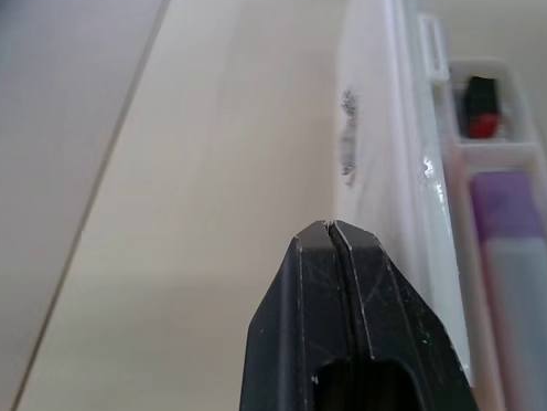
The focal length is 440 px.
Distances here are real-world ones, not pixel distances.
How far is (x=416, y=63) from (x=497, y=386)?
11.9cm

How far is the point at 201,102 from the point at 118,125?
0.170 feet

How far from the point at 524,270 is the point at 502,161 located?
0.056m

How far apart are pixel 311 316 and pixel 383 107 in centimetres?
7.8

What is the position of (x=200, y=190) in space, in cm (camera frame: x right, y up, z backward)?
(-3.8, 0.8, -22.7)

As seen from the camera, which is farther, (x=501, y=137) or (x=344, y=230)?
(x=501, y=137)

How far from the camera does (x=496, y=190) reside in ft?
0.607

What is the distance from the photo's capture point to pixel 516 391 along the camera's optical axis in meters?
0.152

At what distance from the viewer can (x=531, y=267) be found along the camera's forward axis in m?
0.174

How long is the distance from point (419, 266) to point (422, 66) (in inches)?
2.33

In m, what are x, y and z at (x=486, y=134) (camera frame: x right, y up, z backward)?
(0.104, 0.035, -0.209)

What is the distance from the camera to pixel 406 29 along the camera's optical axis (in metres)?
0.126

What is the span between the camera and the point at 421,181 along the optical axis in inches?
3.78

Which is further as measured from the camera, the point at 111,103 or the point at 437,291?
the point at 111,103

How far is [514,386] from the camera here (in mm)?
153

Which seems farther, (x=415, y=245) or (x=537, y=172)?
(x=537, y=172)

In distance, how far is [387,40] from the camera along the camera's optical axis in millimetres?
126

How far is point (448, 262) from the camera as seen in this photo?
0.087 meters

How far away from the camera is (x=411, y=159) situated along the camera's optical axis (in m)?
0.100

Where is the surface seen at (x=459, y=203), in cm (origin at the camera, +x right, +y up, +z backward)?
(8.3, 0.1, -19.1)

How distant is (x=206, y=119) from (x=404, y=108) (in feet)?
0.542

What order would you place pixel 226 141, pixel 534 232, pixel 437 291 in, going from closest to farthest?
1. pixel 437 291
2. pixel 534 232
3. pixel 226 141

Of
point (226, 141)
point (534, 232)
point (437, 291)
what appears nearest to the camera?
point (437, 291)
